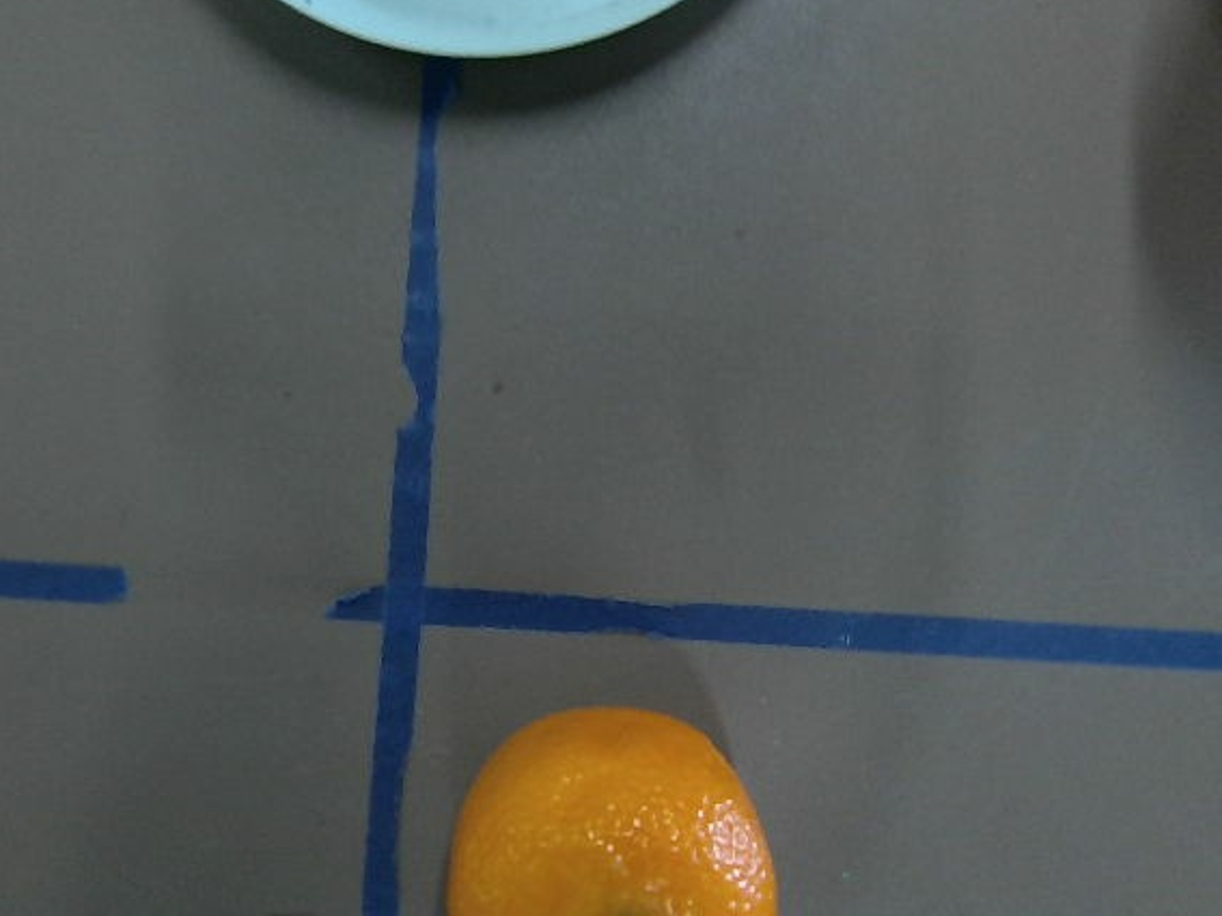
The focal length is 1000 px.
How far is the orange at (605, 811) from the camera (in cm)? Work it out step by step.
Real span ≈ 6.5 cm
Endpoints: (462, 811), (755, 811)
Span in the image = 755 - 462 = 293 px
Distance from the camera = focal length * real span / span in the image = 1000 * 6.5 / 293 = 22.2 cm
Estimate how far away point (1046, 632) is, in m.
0.257
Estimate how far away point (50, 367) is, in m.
0.264
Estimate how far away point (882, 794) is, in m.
0.256
